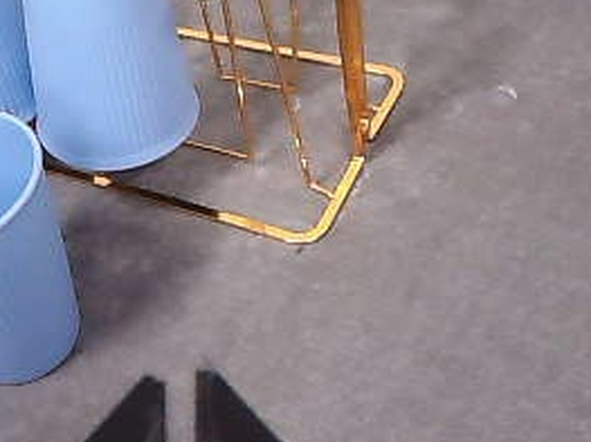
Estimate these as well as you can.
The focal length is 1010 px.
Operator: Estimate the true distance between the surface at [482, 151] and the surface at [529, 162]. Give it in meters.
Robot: 0.023 meters
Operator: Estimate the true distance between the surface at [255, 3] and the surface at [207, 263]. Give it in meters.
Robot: 0.200 meters
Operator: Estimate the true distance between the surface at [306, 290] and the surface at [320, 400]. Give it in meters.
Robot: 0.057 meters
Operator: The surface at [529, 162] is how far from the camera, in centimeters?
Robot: 50.1 centimeters
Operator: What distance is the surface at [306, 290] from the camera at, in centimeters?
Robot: 46.8 centimeters
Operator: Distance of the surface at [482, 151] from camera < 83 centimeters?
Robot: yes
